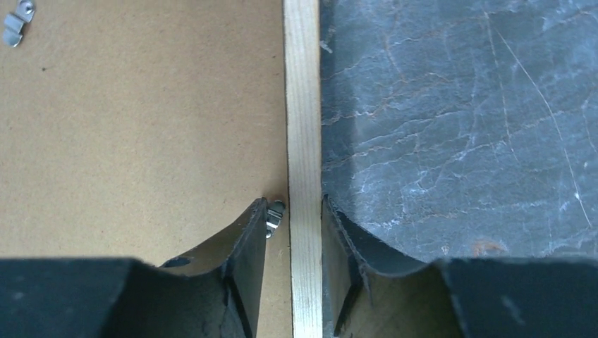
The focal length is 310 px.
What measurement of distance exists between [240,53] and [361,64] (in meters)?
0.059

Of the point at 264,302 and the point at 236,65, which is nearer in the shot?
the point at 236,65

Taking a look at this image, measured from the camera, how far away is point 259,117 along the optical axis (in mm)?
150

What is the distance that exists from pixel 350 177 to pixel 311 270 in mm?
52

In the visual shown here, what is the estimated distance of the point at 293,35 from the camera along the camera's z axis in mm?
137

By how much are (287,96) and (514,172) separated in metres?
0.124

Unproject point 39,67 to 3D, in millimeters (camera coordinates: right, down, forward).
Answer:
(-124, -49, 146)

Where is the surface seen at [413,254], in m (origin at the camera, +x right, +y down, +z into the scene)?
(0.064, 0.047, 0.167)

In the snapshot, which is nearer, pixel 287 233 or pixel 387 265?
pixel 387 265

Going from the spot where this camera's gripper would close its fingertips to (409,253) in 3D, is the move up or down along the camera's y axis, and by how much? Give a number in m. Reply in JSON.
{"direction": "down", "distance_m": 0.029}

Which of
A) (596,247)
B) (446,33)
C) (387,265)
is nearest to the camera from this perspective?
(387,265)

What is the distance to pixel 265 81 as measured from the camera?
0.146m

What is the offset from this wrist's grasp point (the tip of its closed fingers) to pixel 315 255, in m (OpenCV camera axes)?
(0.011, 0.027, 0.005)

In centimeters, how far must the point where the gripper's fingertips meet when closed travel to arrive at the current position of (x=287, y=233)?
2.0

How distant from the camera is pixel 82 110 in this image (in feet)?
0.485

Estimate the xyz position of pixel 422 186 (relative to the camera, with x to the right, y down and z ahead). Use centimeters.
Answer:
(6.6, 0.8, 15.9)

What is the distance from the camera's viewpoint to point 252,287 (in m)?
0.084

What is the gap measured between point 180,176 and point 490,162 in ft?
0.526

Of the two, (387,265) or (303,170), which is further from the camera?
(303,170)

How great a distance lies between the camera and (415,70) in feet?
0.486

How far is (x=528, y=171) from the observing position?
157 millimetres

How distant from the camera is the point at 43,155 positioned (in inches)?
6.05

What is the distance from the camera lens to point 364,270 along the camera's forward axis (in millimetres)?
63

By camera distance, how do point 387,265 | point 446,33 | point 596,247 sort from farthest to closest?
point 596,247 → point 446,33 → point 387,265

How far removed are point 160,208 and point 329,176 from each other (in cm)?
9.0

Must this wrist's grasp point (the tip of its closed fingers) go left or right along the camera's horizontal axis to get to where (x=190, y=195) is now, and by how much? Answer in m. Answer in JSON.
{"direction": "left", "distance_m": 0.054}

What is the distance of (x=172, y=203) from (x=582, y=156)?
21.2 centimetres
